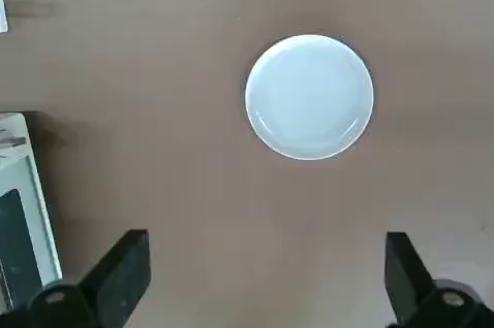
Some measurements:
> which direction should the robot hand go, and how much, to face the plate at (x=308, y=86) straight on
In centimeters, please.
2.6 right, then 2.7 up
